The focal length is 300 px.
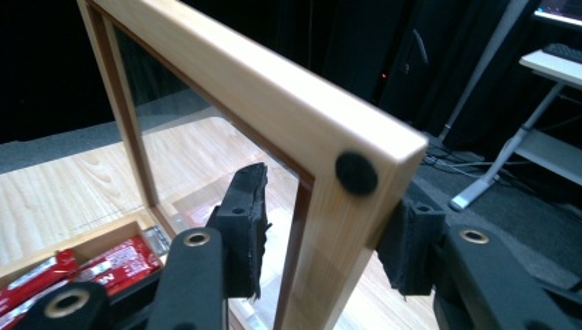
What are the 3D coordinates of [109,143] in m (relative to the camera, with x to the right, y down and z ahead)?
(-0.803, -0.094, 1.315)

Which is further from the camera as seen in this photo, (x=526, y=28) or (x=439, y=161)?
(x=439, y=161)

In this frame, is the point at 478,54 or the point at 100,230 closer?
the point at 100,230

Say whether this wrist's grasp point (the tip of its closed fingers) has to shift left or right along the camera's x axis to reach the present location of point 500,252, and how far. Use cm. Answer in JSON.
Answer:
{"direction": "right", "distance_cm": 3.5}

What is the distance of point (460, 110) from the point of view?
1.863 meters

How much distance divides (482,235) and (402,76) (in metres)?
1.639

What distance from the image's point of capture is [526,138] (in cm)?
150.7

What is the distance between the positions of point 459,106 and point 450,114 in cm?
8.0

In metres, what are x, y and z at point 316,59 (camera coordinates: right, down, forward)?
(0.129, -0.523, 1.485)

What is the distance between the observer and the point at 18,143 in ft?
3.998

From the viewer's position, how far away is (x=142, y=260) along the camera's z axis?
0.948 feet

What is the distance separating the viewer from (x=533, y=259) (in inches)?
51.83

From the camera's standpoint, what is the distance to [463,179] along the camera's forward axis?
5.571 ft

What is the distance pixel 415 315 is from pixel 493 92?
175.8cm

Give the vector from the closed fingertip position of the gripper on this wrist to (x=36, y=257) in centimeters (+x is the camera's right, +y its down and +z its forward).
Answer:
(-23.1, 7.5, 14.6)

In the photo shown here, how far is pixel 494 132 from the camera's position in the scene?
70.27 inches

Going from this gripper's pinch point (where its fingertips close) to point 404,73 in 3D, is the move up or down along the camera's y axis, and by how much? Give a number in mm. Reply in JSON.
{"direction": "up", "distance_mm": 447}

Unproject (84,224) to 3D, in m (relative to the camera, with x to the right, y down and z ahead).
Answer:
(-0.261, 0.076, 0.375)

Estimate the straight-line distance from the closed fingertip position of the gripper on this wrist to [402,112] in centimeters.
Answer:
195.4

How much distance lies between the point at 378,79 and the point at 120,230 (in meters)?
1.424

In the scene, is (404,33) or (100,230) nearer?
(100,230)

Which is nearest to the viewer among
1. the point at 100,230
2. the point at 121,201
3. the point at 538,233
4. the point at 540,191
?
the point at 100,230

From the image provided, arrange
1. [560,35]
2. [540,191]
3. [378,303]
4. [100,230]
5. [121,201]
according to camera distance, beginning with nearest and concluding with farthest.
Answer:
1. [100,230]
2. [378,303]
3. [121,201]
4. [560,35]
5. [540,191]

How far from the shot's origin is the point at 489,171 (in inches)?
64.65

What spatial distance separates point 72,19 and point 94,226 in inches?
43.15

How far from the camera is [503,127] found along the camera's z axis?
5.692 ft

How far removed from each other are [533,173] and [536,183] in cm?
6.0
